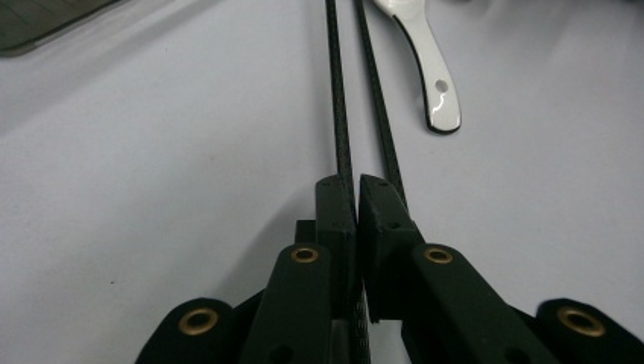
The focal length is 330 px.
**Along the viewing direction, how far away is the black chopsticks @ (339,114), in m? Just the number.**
0.143

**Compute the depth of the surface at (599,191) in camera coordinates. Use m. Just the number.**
0.149

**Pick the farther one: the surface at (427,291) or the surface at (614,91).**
surface at (614,91)

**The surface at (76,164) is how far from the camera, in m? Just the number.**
0.115

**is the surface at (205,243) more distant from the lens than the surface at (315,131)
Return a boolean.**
false

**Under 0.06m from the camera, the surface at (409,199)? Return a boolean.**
false

